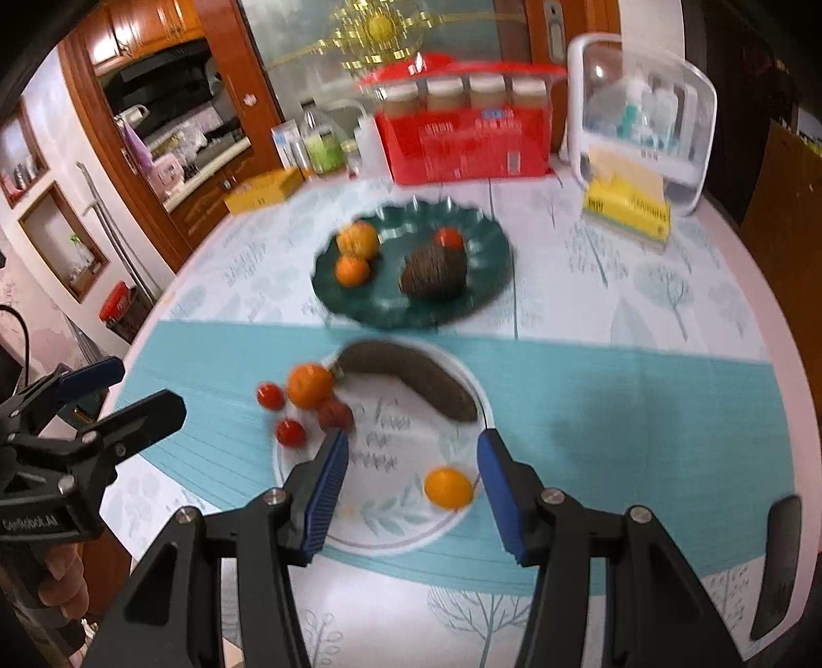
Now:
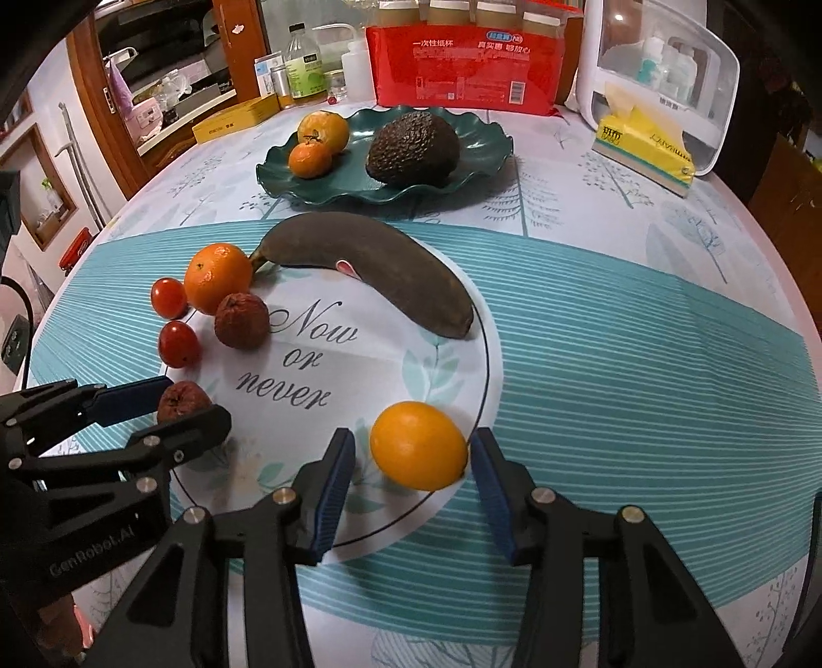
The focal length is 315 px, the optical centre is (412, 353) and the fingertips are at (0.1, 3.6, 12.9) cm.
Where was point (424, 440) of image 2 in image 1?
[452, 484]
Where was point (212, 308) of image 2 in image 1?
[312, 409]
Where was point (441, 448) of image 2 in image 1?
[461, 488]
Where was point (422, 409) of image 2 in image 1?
[449, 470]
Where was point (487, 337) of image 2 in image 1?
[486, 419]
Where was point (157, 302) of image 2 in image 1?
[262, 401]
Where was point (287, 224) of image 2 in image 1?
[353, 349]
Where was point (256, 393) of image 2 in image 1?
[352, 461]
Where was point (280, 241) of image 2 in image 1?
[350, 360]
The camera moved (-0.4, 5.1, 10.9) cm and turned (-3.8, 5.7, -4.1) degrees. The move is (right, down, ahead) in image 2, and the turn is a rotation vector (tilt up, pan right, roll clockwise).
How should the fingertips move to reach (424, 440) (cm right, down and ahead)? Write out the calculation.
Match in image 1: (452, 484)
Lens distortion: too large to triangulate
Depth ≈ 10.8 cm
Right of the camera = (x − centre x) × depth ÷ focal length = (424 − 412) × 10.8 ÷ 315 = 0.4 cm
Down from the camera = (y − centre y) × depth ÷ focal length = (440 − 353) × 10.8 ÷ 315 = 3.0 cm
Offset = (right, down, depth) − fingertips = (0.4, 3.0, 10.8) − (0.1, 3.6, 12.9) = (0.3, -0.6, -2.1) cm
If I closed now, would that point be between the fingertips? maybe
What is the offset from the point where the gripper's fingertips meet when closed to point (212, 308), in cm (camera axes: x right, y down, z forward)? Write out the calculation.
Match in image 1: (312, 409)
Lens distortion: too large to triangulate
Depth ≈ 15.5 cm
Right of the camera ≈ -11.6 cm
Down from the camera ≈ -2.7 cm
Offset = (right, down, depth) − fingertips = (-11.6, -2.7, 15.5) − (0.1, 3.6, 12.9) = (-11.7, -6.3, 2.6) cm
If I closed now, would that point be between the fingertips? no
